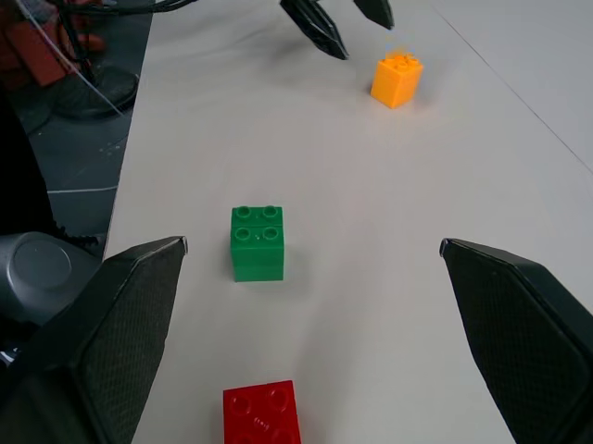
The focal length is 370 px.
Of the two, the red cube at [262, 412] and the spot at [277, 321], which one is farther back?
1: the red cube at [262, 412]
2: the spot at [277, 321]
=> 2
Straight-line distance, the spot at [284, 349] to the spot at [271, 353]?
=> 8 mm
Which lies at the greater depth: the spot at [271, 353] or the spot at [285, 270]?
1: the spot at [271, 353]
2: the spot at [285, 270]
=> 2
How far is the green cube at [257, 240] from me, looking through this camera?
1: 198 mm
2: 101 mm
=> 1
nearer the camera? the spot at [359, 396] or the spot at [291, 287]
1: the spot at [359, 396]
2: the spot at [291, 287]
=> 1
Say the depth of the spot at [359, 356].
1: 123 mm
2: 197 mm
=> 2
Depth to the spot at [284, 349], please.
1: 357 mm
2: 200 mm
3: 112 mm
=> 2
